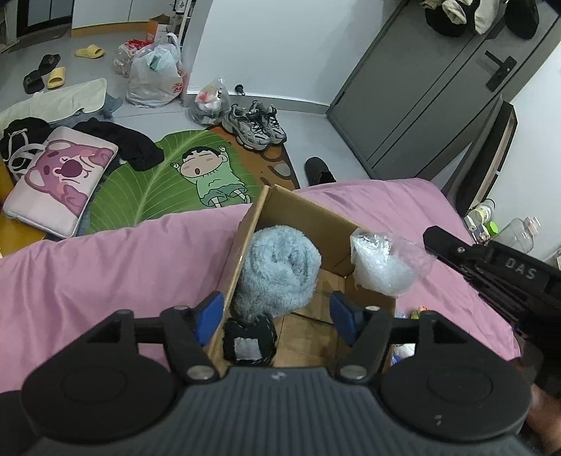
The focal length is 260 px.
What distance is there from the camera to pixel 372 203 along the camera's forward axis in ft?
1.397

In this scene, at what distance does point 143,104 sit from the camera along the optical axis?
3.037 ft

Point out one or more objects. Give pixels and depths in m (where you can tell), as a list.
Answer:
- pink bedspread (105,267): 0.215 m
- cardboard box (302,214): 0.254 m
- clear plastic bag (386,261)

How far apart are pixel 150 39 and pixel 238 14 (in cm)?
64.9

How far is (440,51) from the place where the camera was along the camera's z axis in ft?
2.608

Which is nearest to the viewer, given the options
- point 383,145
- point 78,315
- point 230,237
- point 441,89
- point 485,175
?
point 78,315

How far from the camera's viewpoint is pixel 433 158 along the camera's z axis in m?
1.011

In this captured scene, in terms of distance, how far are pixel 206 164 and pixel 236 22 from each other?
0.608 metres

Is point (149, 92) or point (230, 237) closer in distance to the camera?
point (230, 237)

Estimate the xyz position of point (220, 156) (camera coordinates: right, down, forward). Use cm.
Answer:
(-21.9, -29.9, 96.2)

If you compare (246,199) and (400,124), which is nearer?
(246,199)

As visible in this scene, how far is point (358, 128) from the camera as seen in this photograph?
1333mm

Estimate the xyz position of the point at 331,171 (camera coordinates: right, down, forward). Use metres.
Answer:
(0.263, -0.304, 1.212)

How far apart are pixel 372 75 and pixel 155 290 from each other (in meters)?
1.452

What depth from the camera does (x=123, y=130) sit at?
2.576 ft

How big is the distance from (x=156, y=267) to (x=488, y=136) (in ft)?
2.788

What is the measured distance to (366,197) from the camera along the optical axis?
1.402 ft

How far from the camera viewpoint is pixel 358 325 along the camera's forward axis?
0.097 meters
